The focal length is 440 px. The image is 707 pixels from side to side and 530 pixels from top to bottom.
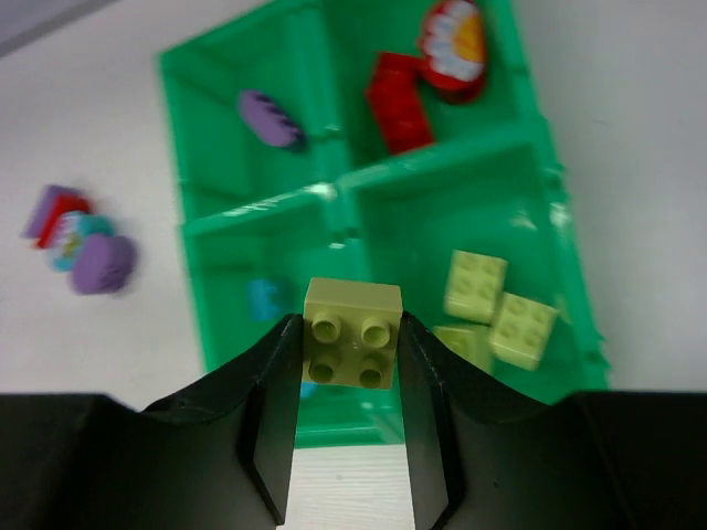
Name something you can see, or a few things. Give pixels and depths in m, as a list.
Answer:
- yellow-green brick (351, 331): 0.139 m
- matching bricks (486, 304): 0.287 m

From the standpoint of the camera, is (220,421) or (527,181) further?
(527,181)

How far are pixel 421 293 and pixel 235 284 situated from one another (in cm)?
13.7

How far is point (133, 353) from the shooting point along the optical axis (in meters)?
0.43

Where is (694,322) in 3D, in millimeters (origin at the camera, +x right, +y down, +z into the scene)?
(212, 37, 265)

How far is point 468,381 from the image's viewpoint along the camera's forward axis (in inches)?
3.42

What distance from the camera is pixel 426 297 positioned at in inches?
12.52

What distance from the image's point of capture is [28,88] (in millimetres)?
507

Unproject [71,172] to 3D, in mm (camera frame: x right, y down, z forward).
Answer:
(-306, -99, 474)

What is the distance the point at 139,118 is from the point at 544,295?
1.348 ft

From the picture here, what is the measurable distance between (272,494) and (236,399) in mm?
30

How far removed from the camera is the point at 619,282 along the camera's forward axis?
28.0 centimetres

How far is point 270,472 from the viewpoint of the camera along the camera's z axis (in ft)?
0.30

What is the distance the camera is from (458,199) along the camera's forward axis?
0.31 m

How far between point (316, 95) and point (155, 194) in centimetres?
23.1

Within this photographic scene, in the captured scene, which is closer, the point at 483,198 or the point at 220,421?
the point at 220,421

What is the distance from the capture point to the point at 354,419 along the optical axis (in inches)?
12.08

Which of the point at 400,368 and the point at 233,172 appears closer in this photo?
the point at 400,368
